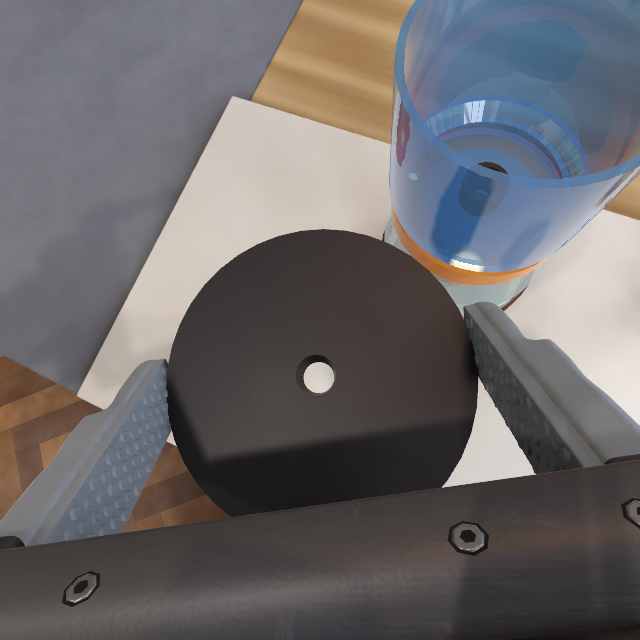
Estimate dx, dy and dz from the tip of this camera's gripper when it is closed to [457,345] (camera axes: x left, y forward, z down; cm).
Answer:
(-4.4, -1.3, -0.5)

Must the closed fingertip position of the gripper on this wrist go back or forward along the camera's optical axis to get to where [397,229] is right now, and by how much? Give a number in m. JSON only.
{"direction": "forward", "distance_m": 0.089}

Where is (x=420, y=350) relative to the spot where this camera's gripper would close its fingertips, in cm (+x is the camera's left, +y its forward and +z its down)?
(-3.3, -1.2, -0.3)

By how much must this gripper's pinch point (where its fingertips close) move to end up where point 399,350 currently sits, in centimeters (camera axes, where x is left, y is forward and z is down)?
(-2.6, -1.1, -0.3)

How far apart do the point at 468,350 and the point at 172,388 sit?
9.6 cm

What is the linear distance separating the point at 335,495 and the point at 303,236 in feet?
0.28

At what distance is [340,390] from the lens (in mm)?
140

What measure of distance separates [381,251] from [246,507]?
0.300 ft

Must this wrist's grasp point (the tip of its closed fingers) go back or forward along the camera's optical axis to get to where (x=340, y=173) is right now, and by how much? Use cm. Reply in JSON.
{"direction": "forward", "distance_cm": 23.0}

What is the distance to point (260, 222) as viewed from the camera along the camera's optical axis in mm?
381

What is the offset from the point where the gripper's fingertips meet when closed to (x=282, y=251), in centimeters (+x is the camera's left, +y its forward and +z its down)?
(1.1, 0.1, -3.6)

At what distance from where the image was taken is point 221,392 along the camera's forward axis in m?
0.14

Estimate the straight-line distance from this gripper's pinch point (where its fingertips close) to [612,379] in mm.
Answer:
270

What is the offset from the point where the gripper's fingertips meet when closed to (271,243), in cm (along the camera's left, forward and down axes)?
(1.5, 0.3, -3.9)

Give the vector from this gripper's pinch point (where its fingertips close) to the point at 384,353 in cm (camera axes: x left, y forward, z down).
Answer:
(-2.2, -1.1, -0.2)

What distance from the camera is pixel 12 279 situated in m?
0.41

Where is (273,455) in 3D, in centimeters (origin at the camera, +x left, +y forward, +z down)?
(1.4, 13.9, 4.2)

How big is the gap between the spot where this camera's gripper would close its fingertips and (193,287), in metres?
0.25

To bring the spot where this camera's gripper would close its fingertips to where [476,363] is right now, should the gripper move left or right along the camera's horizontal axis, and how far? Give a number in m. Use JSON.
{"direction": "right", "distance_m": 0.049}

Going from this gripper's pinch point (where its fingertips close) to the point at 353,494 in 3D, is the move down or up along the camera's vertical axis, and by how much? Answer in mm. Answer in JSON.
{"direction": "down", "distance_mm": 39}
